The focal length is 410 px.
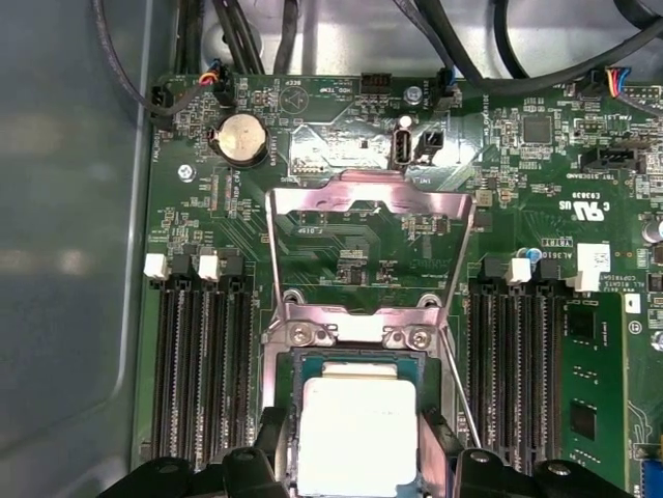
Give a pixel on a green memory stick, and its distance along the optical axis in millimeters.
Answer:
(596, 385), 139 millimeters

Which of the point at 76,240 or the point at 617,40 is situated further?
the point at 617,40

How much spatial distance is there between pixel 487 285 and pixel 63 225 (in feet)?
0.49

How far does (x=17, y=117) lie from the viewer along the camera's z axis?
4.21 inches

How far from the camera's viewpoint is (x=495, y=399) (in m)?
0.16

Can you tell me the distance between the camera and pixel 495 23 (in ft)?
0.60

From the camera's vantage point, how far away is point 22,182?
10.9 cm

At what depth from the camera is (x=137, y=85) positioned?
0.542 ft

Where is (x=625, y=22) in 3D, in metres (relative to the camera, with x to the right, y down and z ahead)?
(0.136, -0.106, 0.187)

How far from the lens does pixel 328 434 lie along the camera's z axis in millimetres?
151

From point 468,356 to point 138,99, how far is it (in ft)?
0.53

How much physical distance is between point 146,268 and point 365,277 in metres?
0.08

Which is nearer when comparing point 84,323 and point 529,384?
point 84,323

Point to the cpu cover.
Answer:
[363,189]

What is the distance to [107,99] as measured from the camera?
14.7cm

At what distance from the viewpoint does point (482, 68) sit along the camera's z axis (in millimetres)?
187

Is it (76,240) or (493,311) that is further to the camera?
(493,311)

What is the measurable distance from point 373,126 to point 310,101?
0.095 feet

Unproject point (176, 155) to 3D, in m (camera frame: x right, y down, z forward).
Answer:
(-0.065, -0.042, 0.174)
